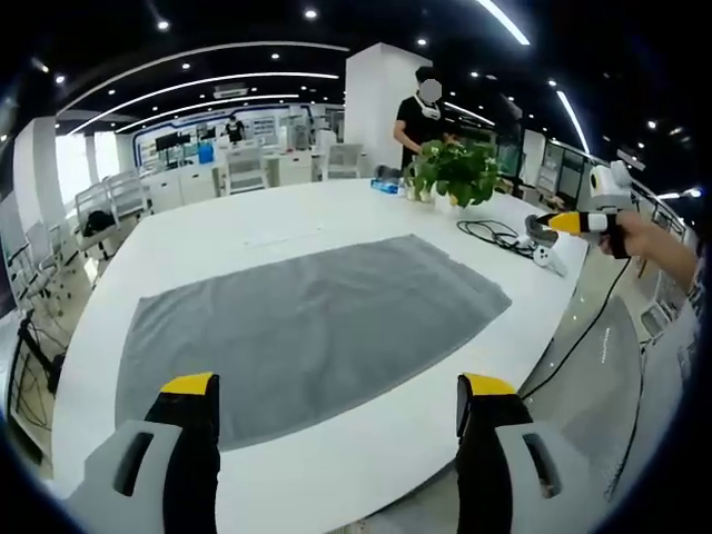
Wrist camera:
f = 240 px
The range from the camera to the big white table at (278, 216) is 74 cm.
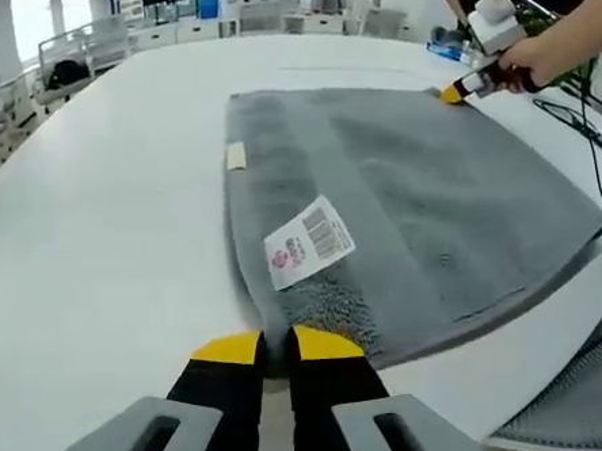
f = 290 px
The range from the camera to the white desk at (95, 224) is 18 cm.
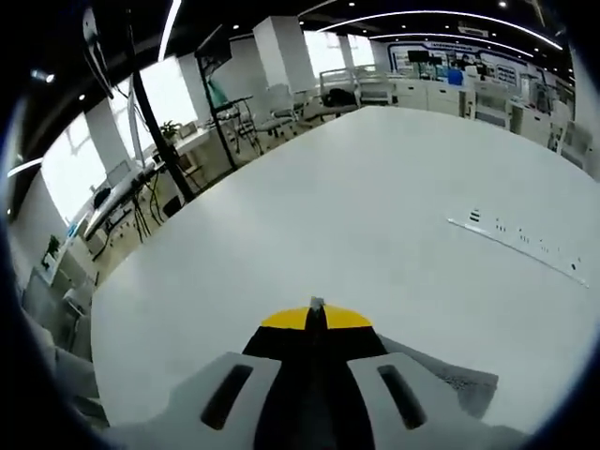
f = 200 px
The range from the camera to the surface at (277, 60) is 298 cm.
